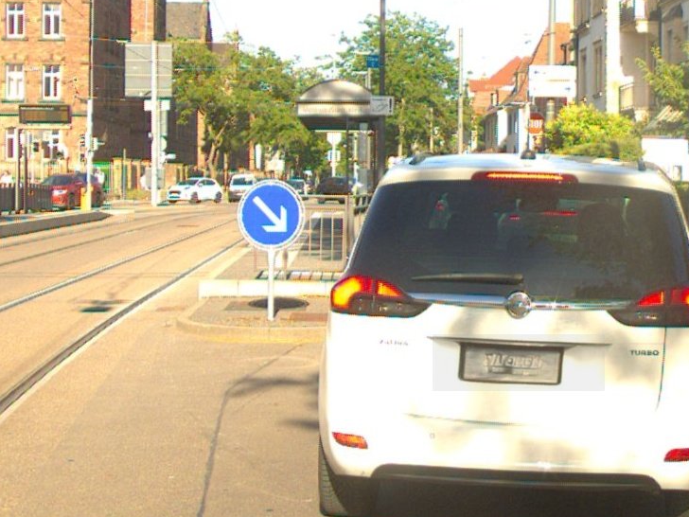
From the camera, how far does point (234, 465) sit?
827cm

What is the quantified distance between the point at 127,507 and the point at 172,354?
6.02 m

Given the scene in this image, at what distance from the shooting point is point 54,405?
10.5 m

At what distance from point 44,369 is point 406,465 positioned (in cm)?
684

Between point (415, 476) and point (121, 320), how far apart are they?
1077 cm

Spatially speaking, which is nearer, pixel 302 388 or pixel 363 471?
pixel 363 471

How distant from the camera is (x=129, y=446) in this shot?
8.87 meters

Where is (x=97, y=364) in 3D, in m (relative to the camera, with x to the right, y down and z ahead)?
(-2.01, 0.81, 12.74)

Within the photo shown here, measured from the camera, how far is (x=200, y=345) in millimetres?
14574

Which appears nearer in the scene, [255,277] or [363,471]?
[363,471]

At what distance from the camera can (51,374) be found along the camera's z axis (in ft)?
40.3

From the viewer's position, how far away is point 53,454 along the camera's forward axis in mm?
8744

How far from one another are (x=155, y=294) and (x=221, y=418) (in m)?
10.6

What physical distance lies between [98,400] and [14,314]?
6827 mm

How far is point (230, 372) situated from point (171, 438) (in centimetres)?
303

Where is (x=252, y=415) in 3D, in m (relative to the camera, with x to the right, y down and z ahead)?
(-0.59, 0.97, 10.06)

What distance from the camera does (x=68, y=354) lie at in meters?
14.0

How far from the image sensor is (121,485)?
7.92m

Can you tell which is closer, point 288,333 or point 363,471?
point 363,471

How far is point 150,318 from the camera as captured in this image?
54.9ft

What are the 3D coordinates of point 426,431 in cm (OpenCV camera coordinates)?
(33, 66, 620)

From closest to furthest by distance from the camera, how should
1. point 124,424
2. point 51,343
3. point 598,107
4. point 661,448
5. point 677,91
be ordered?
point 661,448, point 124,424, point 51,343, point 677,91, point 598,107

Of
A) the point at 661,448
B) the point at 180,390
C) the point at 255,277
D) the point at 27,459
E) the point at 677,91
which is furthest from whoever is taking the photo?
the point at 677,91
